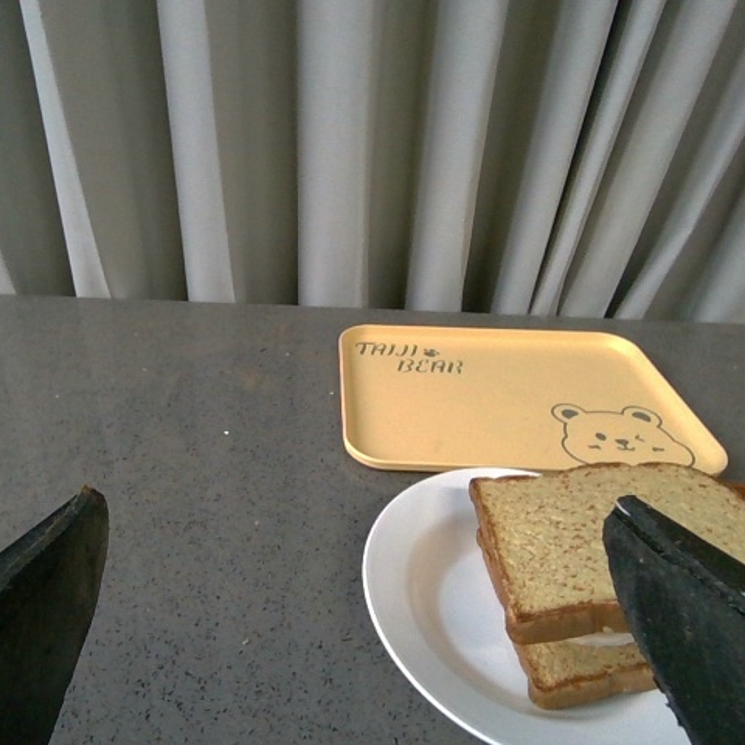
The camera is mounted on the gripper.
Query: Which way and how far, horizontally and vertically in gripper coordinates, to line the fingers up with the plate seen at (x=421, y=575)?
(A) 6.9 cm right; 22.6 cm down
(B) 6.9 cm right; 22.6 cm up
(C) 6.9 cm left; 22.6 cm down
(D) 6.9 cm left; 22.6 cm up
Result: A
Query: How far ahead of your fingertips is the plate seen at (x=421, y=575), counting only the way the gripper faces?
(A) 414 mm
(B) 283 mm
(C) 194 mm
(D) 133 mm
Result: C
